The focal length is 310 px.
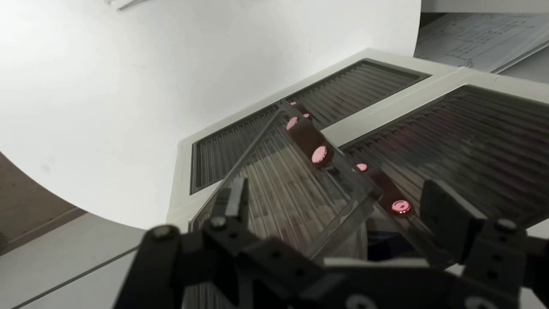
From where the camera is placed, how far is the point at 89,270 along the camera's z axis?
40.24 inches

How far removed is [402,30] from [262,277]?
0.739m

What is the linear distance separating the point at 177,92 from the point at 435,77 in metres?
0.467

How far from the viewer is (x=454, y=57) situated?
1.152 m

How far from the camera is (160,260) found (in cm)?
9.4

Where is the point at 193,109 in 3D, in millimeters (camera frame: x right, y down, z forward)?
(-172, -96, 660)

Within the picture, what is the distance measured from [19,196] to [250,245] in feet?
6.658

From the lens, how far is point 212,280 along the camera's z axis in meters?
0.116

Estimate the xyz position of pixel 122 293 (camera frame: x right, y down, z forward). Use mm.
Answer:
(-40, 36, 83)

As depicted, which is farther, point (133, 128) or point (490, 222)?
point (133, 128)

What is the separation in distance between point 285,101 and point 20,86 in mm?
496

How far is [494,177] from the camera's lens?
0.278 metres

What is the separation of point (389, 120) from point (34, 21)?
61.0cm

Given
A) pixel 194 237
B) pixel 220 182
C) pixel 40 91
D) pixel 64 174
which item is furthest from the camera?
pixel 64 174

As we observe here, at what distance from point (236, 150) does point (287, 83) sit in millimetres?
235

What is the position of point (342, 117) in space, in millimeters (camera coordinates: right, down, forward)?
(99, -56, 467)

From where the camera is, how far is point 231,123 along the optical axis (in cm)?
63.9

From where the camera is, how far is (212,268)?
114 mm

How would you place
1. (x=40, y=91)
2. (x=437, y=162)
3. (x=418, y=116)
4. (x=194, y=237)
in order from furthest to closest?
(x=40, y=91) > (x=418, y=116) > (x=437, y=162) > (x=194, y=237)

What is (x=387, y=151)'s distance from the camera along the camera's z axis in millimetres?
363

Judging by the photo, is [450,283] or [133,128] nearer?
[450,283]

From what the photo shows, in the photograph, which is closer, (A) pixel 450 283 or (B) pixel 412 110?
(A) pixel 450 283

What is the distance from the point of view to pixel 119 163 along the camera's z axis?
683 mm
